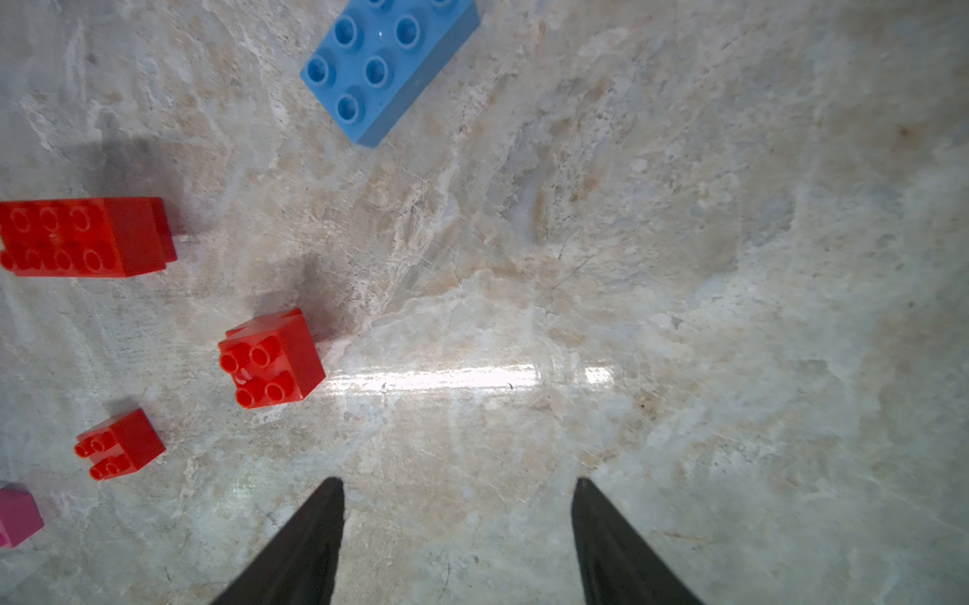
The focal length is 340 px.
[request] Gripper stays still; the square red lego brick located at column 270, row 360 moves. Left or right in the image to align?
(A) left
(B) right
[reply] (B)
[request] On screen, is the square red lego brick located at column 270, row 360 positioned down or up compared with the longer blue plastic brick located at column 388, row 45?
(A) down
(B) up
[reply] (A)
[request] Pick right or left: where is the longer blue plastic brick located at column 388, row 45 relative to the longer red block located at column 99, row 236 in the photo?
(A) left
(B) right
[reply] (B)
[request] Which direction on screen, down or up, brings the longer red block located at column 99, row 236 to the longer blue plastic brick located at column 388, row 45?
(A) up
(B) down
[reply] (A)
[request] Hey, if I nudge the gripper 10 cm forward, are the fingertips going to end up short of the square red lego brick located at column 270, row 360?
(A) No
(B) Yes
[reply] (A)
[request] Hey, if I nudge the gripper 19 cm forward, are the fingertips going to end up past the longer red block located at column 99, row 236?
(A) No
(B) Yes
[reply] (B)
